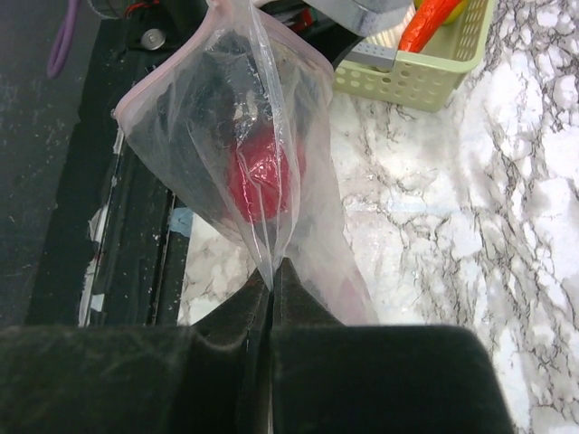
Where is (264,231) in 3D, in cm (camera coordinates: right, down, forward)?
(-1.0, 0.5, 13.7)

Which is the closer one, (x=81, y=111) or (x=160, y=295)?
(x=160, y=295)

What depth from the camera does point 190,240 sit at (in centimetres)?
35.0

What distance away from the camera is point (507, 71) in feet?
1.197

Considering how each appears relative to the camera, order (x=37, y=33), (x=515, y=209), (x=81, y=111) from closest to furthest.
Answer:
(x=515, y=209)
(x=81, y=111)
(x=37, y=33)

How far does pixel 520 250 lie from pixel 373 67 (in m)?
0.212

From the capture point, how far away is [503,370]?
0.954 feet

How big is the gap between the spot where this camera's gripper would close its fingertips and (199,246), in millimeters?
216

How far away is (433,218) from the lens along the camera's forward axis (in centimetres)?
33.1

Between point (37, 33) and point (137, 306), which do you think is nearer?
point (137, 306)

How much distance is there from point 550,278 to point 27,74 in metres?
0.604

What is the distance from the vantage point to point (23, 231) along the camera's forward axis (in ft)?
1.209

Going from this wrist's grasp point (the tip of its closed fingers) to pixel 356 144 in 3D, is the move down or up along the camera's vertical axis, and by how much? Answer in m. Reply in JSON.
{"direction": "up", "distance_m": 0.095}

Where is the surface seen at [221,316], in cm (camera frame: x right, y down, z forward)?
(-1.7, 2.4, 8.6)

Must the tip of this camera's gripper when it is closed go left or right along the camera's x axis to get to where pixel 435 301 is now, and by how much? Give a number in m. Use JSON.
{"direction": "right", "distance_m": 0.132}

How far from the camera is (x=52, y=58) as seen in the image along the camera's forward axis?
42.9 cm

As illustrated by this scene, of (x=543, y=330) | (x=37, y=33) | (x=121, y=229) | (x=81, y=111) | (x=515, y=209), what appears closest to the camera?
(x=543, y=330)

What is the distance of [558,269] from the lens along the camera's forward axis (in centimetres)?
30.8

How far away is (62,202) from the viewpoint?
37.4 cm

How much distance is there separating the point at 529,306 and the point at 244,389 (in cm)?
32.9

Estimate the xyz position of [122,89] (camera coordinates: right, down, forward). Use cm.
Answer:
(-19.5, -14.9, 40.5)

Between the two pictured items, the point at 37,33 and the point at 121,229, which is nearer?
the point at 121,229

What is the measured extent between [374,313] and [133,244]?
243mm

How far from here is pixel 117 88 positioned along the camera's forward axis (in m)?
0.407

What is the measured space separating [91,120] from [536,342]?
0.493 meters

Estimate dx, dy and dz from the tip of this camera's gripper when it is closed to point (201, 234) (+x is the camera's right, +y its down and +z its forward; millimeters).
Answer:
(-83, -4, 201)

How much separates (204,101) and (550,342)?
12.91 inches
